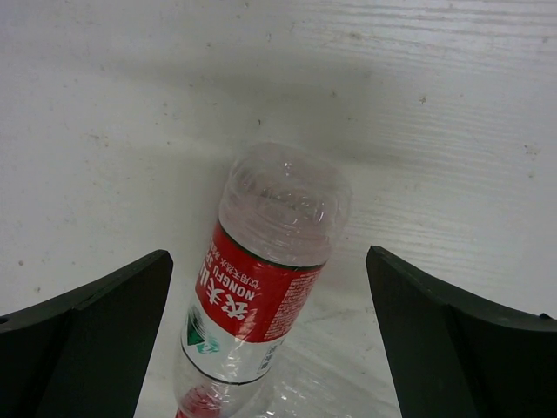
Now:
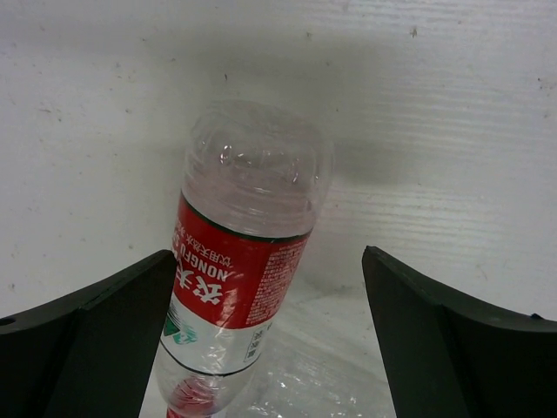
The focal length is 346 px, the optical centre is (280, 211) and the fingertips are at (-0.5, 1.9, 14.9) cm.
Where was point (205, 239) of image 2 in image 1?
[238, 264]
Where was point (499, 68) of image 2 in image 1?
[493, 134]
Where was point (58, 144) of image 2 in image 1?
[102, 166]
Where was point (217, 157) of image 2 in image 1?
[252, 194]
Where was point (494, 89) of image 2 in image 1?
[488, 150]
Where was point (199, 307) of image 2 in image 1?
[225, 322]
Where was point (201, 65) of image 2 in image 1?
[239, 110]
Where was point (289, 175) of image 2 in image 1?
[314, 215]
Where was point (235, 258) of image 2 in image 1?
[262, 281]
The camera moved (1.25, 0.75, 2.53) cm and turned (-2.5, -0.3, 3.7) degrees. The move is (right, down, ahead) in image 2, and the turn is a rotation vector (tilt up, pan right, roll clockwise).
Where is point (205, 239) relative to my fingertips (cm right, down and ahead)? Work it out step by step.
In image 1: (238, 264)
Lens distortion: small
Corrected for the turn = (238, 264) rotated by (2.5, 0.3, -3.7) degrees = (243, 251)
Parallax in x = 243 - 205 = 38 px
Pixels from centre = 243 - 280 = -37 px
Depth = (focal length × move right - pixels from centre × move ahead) / parallax = (346 × 1.25 - (-37) × 2.53) / 38 = (432.5 - (-93.61)) / 38 = 526.11 / 38 = 13.8 cm
Right of the camera = (x - centre x) × depth / focal length = (205 - 280) × 13.8 / 346 = -3.0 cm
Down from the camera = (y - centre y) × depth / focal length = (239 - 211) × 13.8 / 346 = 1.1 cm
From the fingertips = (right, down, depth) - fingertips = (-3.0, 1.1, 13.8) - (-0.5, 1.9, 14.9) = (-2.5, -0.8, -1.1) cm
Between the fingers? maybe
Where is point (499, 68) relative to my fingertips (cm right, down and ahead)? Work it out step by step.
In image 1: (493, 134)
Lens distortion: small
Corrected for the turn = (493, 134) rotated by (2.5, 0.3, -3.7) degrees = (492, 104)
Parallax in y = 104 - 68 = 36 px
Pixels from centre = 104 - 211 = -107 px
Depth = (focal length × move down - pixels from centre × move ahead) / parallax = (346 × 0.75 - (-107) × 2.53) / 36 = (259.5 - (-270.71)) / 36 = 530.21 / 36 = 14.7 cm
Right of the camera ≈ 9.5 cm
Down from the camera ≈ -6.2 cm
From the fingertips = (right, down, depth) - fingertips = (9.5, -6.2, 14.7) - (-0.5, 1.9, 14.9) = (10.0, -8.1, -0.2) cm
Between the fingers? no
